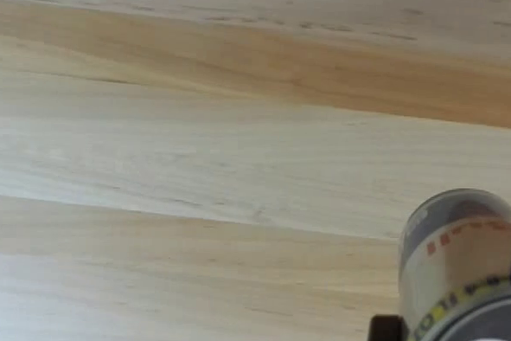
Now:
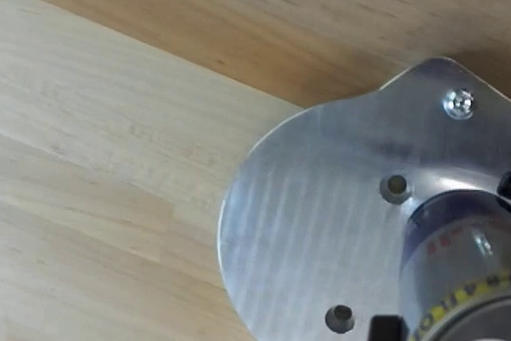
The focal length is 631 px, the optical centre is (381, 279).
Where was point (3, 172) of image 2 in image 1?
[343, 266]
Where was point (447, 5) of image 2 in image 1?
out of view
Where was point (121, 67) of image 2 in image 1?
[441, 149]
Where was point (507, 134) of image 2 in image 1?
out of view
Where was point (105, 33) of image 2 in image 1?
[424, 123]
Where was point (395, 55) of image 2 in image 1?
out of view
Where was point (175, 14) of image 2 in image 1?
[484, 90]
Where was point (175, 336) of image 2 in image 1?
out of view
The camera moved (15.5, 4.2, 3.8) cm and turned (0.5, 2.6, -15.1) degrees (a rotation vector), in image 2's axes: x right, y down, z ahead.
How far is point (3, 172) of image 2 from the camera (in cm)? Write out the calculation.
In image 1: (343, 266)
Lens distortion: small
With the camera's turn undone = (343, 266) rotated by (-0.5, -2.6, 15.1) degrees = (319, 258)
Disparity in x = 319 - 3 = 316 px
Pixels from centre = 319 - 381 = -62 px
Depth = (focal length * move right - pixels from centre * move ahead) / disparity = (631 * 15.5 - (-62) * 3.8) / 316 = (9780.5 - (-235.6)) / 316 = 10016.1 / 316 = 31.7 cm
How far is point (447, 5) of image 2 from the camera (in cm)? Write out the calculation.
In image 1: out of view, so can't triangulate
Depth by eye ~ 27.8 cm
